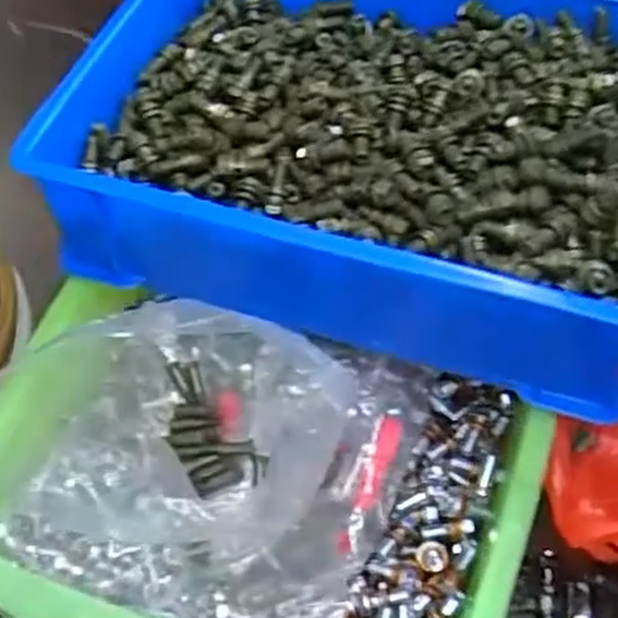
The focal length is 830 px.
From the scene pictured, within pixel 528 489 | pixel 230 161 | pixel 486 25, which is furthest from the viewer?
pixel 486 25

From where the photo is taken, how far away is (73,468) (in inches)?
19.27

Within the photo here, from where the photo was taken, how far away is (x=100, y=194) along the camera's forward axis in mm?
432

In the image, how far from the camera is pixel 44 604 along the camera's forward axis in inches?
15.37

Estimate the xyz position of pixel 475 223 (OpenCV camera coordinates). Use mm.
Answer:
(86, -43, 431)

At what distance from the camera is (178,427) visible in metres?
0.510

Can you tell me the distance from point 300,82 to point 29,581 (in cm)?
31.7

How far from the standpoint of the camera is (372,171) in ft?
1.498

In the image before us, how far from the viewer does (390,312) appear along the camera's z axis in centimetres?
44.1

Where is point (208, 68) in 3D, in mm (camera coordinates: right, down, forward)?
(-62, -147, 515)

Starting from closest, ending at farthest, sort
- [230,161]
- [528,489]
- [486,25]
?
[528,489] → [230,161] → [486,25]

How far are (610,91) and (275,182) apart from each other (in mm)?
191

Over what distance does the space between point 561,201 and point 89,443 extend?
305 millimetres

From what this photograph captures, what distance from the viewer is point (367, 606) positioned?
0.447m

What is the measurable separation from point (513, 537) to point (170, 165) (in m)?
0.275

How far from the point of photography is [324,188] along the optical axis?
0.461 m

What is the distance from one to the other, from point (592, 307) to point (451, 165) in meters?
0.113

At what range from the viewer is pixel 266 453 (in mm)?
487

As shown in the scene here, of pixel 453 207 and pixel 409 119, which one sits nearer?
pixel 453 207

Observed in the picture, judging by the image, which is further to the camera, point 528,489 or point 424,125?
point 424,125

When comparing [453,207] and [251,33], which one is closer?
[453,207]

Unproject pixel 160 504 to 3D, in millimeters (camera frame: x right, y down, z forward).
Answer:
(-86, 114, 474)

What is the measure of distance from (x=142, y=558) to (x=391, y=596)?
0.141 metres
